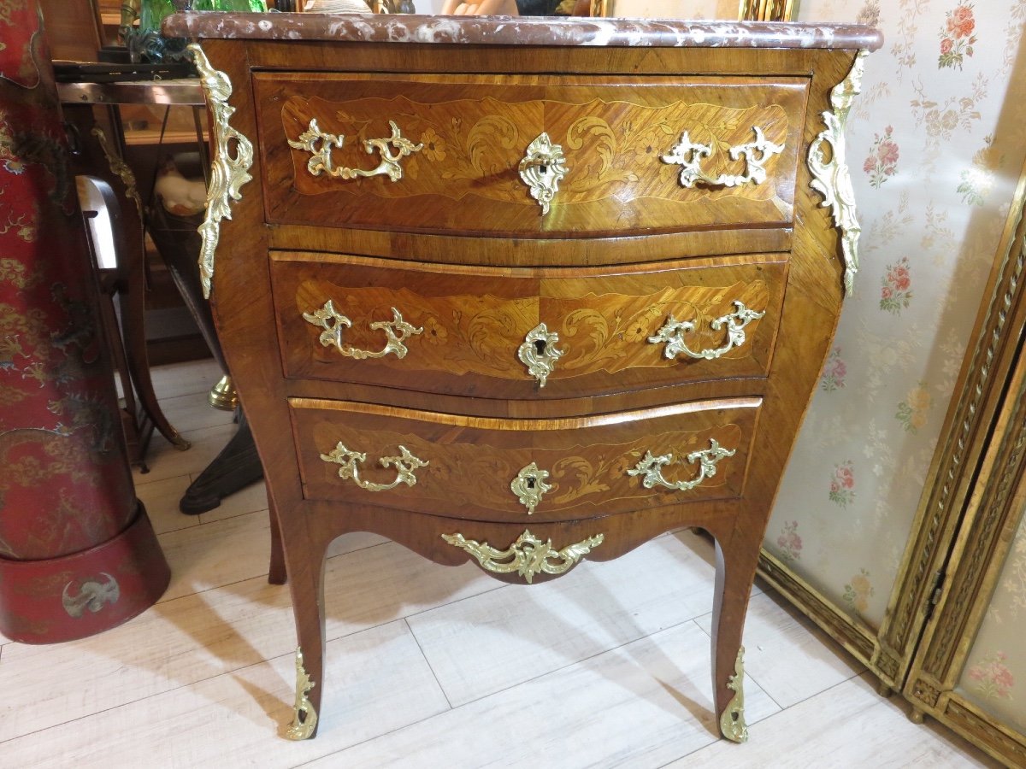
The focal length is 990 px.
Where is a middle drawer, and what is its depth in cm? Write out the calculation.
Pixel: (525, 325)
Edges: (279, 321), (775, 325)
Span in the image = √((775 - 279)² + (325 - 321)²) = 496 px
Real span ≈ 44.9 cm
Distance from the camera = focal length × real span / span in the image = 990 × 44.9 / 496 = 89.6 cm
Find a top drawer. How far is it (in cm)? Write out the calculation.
Pixel: (496, 138)
Edges: (262, 150), (795, 155)
Span in the image = √((795 - 262)² + (155 - 150)²) = 533 px
Real span ≈ 44.8 cm
Distance from the camera = focal length × real span / span in the image = 990 × 44.8 / 533 = 83.2 cm
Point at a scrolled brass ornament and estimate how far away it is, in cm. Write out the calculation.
Pixel: (220, 164)
Edges: (201, 49), (209, 297)
Span in the image = √((209 - 201)² + (297 - 49)²) = 248 px
Real span ≈ 21.1 cm
Distance from the camera = focal length × real span / span in the image = 990 × 21.1 / 248 = 84.2 cm
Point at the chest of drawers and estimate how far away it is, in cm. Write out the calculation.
Pixel: (524, 285)
Edges: (211, 290), (852, 275)
Span in the image = √((852 - 211)² + (290 - 275)²) = 641 px
Real span ≈ 56.9 cm
Distance from the camera = focal length × real span / span in the image = 990 × 56.9 / 641 = 87.9 cm
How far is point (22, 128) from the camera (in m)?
1.078
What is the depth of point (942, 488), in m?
1.103
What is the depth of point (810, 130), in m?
0.846
